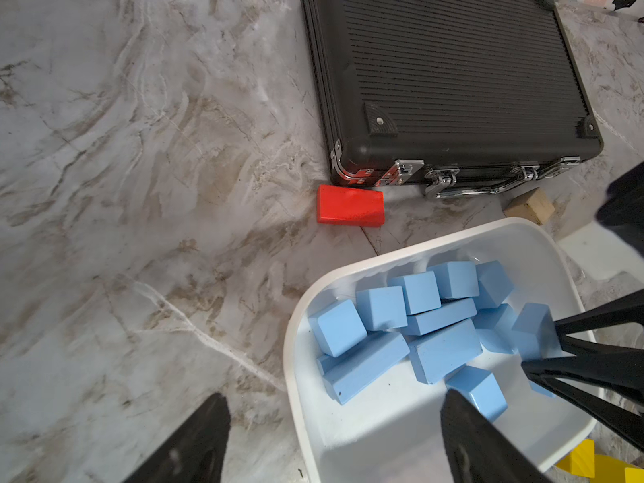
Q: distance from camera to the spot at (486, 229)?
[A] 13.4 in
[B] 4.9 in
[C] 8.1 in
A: C
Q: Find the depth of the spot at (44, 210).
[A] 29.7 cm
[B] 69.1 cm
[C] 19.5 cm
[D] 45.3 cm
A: C
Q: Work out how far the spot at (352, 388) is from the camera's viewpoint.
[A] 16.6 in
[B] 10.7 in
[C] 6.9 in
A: C
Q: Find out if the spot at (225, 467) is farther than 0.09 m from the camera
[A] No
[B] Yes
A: B
